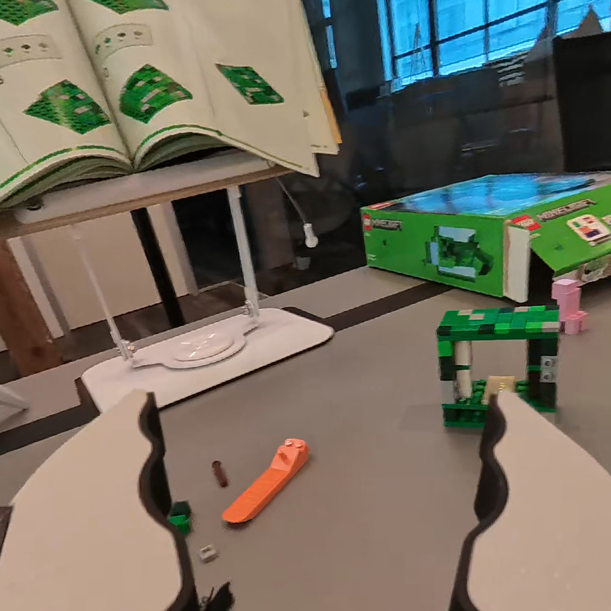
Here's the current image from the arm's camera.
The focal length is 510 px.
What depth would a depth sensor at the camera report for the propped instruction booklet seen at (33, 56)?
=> approximately 15.5 in
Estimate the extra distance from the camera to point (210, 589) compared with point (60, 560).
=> approximately 5.6 in
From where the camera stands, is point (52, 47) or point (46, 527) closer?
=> point (46, 527)
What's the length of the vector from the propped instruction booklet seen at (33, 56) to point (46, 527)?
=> approximately 15.5 in
